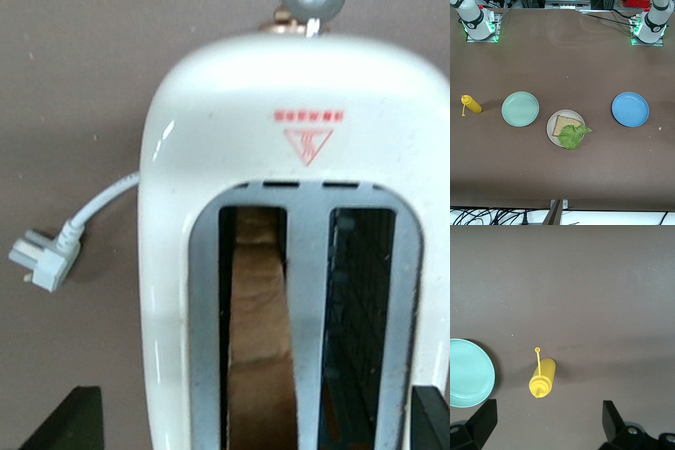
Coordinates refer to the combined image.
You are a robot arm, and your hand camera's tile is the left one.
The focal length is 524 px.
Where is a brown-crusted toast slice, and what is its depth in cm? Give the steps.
Pixel: (260, 371)
Edges: (228, 363), (293, 363)
Span in the image = 293 − 228 = 65 px
Physical span ≈ 1.9 cm
Depth = focal length × physical span ÷ span in the image = 524 × 1.9 ÷ 65 = 15.3 cm
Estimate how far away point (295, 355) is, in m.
0.21
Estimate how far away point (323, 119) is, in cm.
18.1
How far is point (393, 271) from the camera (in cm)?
20.5
